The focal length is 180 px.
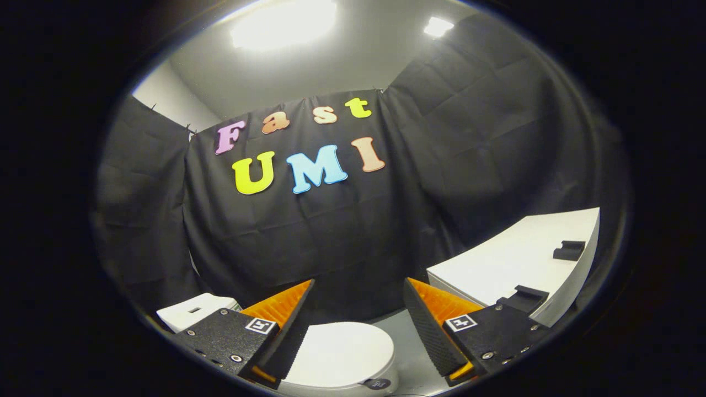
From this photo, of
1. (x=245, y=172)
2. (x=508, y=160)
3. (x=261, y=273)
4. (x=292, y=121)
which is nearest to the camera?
(x=508, y=160)

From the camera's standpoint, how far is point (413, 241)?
3.703 ft

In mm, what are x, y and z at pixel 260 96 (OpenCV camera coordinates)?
(-1257, -1596, 1627)

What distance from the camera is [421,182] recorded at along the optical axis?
3.627ft

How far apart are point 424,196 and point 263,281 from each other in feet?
3.826

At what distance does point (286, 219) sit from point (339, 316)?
0.760 meters

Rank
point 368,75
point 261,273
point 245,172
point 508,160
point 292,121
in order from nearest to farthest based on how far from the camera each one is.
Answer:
1. point 508,160
2. point 261,273
3. point 245,172
4. point 292,121
5. point 368,75

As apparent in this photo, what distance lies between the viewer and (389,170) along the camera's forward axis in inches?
48.26

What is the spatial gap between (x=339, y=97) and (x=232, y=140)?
1.020 metres

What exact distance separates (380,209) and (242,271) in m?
0.971

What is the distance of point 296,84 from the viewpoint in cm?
162.9

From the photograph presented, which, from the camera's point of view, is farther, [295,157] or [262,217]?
[295,157]

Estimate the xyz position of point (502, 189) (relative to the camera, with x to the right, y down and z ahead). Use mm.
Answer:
(672, -88, 648)

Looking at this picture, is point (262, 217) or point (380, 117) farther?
point (380, 117)

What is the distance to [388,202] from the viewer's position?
115.9 centimetres

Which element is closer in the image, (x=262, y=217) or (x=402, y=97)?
(x=262, y=217)

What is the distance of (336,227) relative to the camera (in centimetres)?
105.1

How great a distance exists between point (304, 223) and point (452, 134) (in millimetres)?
1053

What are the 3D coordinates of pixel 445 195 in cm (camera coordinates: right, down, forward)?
(49.5, -6.8, 95.5)

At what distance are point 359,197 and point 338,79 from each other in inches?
68.79

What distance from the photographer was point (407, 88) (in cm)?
114.9

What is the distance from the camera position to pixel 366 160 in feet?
3.968

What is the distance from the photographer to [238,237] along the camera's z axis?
90.1 centimetres
